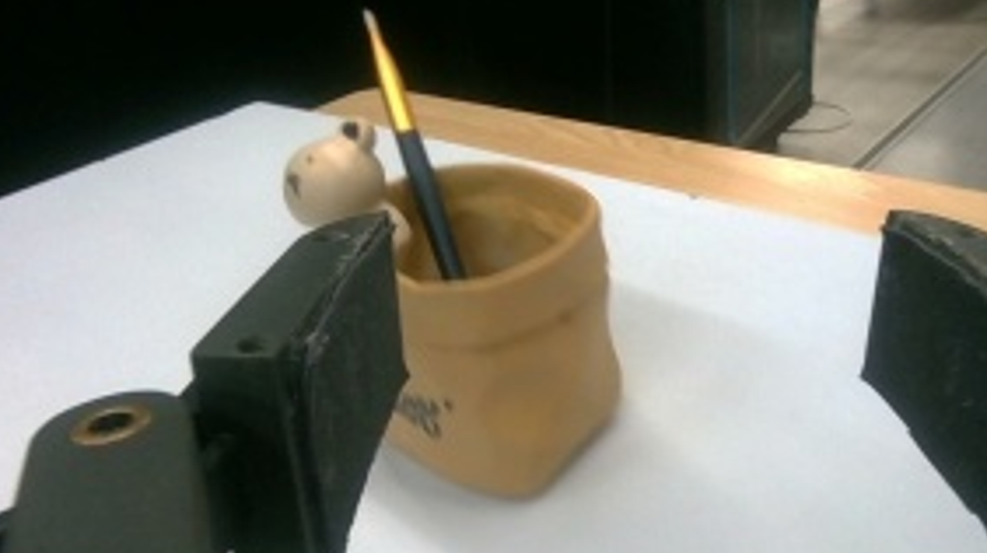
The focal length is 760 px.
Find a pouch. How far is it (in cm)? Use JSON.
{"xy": [498, 341], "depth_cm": 19.2}
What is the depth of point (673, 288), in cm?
31.1
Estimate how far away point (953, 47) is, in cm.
264.8
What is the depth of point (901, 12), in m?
3.106
